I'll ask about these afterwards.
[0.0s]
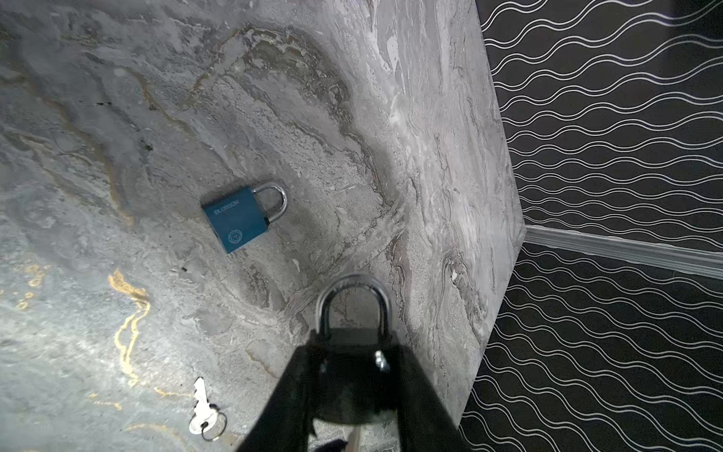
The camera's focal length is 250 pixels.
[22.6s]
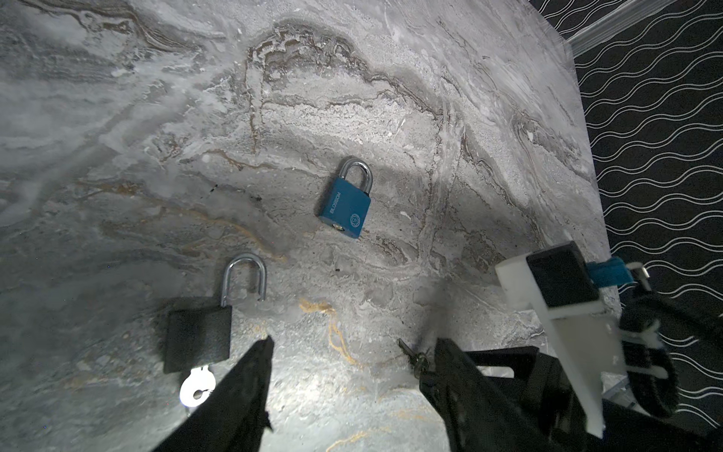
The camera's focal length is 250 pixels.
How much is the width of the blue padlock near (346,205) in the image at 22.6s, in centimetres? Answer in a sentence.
The blue padlock near (346,205) in the image at 22.6s is roughly 3.4 cm across.
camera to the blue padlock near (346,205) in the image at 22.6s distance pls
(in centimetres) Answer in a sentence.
From where the picture was taken, the blue padlock near (346,205) in the image at 22.6s is about 20.1 cm away.
